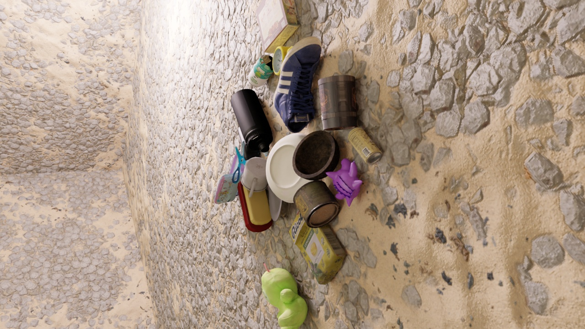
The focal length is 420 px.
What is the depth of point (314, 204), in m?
0.950
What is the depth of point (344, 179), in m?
0.891
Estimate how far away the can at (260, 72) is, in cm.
123.3
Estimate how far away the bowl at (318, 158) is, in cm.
98.6
